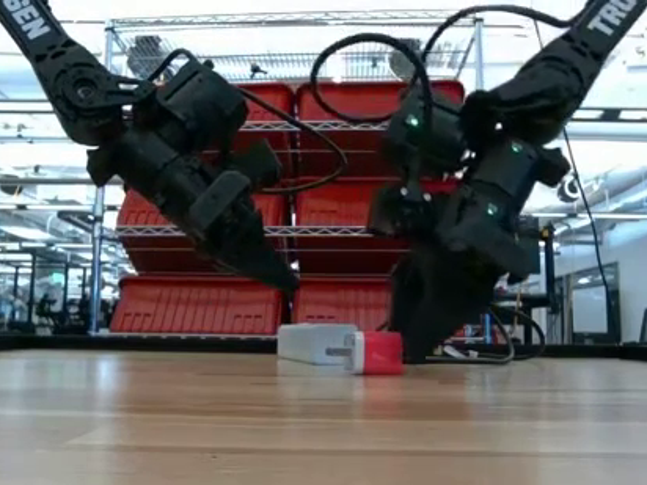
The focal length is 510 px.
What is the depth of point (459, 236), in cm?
32.5
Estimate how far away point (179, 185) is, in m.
0.45
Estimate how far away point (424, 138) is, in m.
0.43
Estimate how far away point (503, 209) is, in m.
0.40
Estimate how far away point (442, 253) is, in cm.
39.0
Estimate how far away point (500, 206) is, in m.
0.40
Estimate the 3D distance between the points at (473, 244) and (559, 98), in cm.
16.4
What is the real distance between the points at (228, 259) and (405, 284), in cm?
15.6
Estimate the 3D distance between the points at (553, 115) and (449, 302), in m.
0.18
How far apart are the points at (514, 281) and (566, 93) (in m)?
0.17
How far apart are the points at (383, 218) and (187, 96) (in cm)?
22.0
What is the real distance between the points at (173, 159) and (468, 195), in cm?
25.4
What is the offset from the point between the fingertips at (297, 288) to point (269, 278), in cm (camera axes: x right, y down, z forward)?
-2.5, -0.9, -1.2
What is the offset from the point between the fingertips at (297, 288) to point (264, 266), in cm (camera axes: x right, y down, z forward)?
-2.9, -2.0, -1.4
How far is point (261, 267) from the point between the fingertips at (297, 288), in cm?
3.9
